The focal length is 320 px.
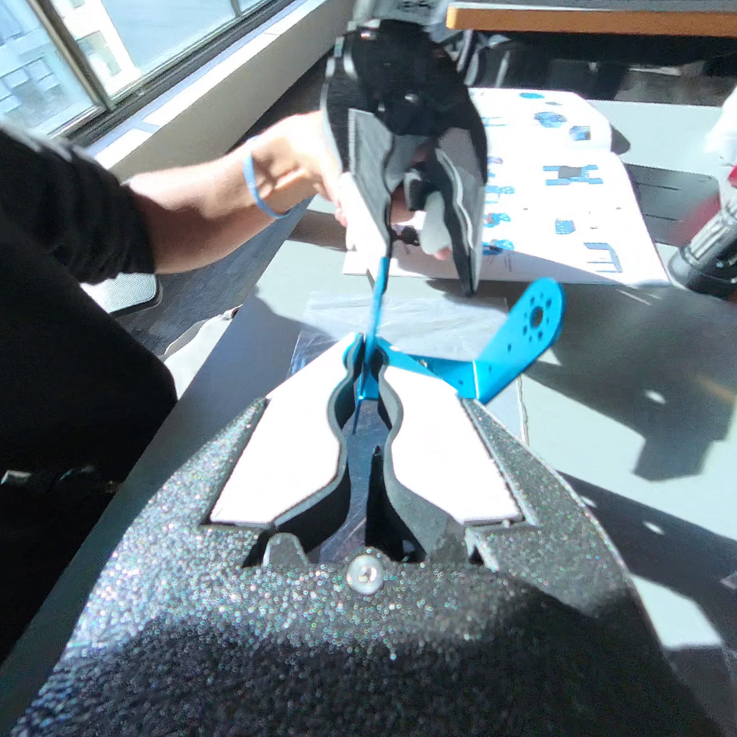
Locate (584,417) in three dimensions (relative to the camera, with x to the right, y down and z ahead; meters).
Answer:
(0.150, 0.034, 0.223)

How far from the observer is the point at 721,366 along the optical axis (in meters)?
0.235

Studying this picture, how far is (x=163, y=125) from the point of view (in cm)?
147.6

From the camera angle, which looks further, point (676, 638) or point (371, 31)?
point (371, 31)

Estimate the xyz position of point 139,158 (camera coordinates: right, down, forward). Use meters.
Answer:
(-0.996, -0.911, 1.408)

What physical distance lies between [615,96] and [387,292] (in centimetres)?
93.8

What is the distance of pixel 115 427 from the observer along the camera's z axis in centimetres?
26.1

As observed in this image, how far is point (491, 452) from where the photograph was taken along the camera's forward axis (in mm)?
77

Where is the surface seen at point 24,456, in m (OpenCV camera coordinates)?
(-0.219, 0.056, 0.207)

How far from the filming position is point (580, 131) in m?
0.385

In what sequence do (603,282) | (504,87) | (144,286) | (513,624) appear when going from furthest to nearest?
(504,87)
(144,286)
(603,282)
(513,624)

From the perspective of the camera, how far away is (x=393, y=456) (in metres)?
0.076

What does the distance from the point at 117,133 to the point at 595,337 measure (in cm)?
205.4

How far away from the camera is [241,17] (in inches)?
79.51

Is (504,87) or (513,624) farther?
(504,87)

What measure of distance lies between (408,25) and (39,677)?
416 mm

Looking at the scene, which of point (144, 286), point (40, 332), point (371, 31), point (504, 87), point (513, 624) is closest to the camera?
point (513, 624)

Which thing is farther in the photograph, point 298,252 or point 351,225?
point 298,252

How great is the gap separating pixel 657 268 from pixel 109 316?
1.590 ft

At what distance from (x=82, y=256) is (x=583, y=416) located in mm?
427

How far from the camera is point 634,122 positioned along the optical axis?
0.414 metres

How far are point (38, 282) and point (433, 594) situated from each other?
30.8cm

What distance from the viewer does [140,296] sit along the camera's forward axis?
1.562ft
